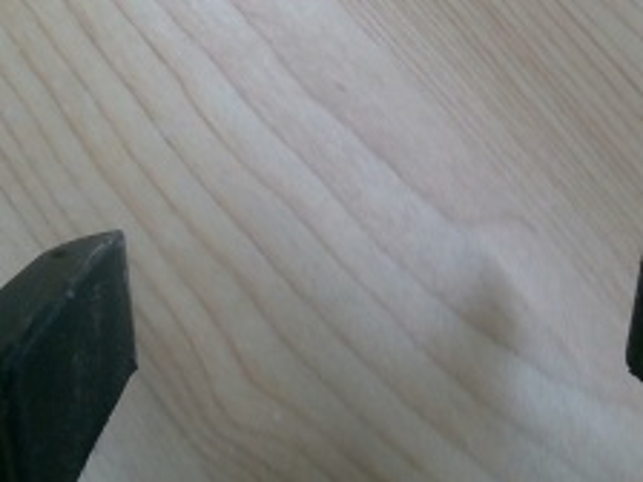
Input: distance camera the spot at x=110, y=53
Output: The camera is 0.136 meters from the spot at x=110, y=53.
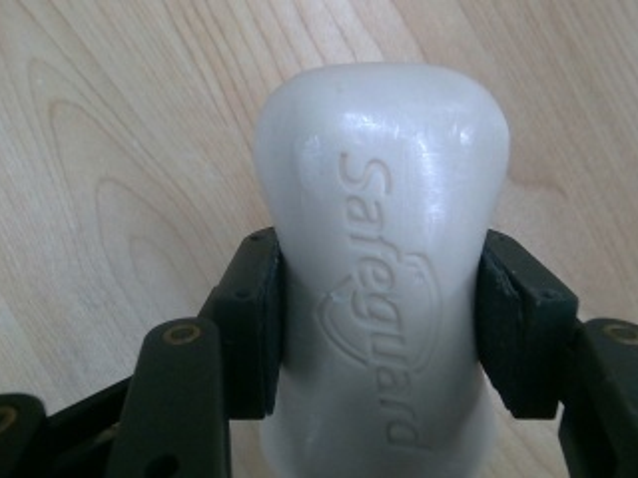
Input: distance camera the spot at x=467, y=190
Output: The camera is 0.070 meters from the spot at x=467, y=190.
